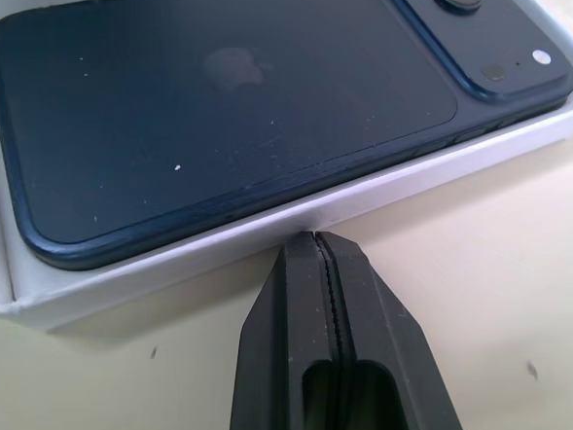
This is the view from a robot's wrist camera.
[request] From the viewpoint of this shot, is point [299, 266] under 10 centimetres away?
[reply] yep
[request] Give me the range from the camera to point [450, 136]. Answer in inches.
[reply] 4 inches
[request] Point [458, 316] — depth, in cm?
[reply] 11 centimetres
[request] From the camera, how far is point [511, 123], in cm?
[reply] 11 centimetres
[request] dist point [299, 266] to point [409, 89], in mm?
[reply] 64 millimetres
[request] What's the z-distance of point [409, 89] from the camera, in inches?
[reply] 4 inches
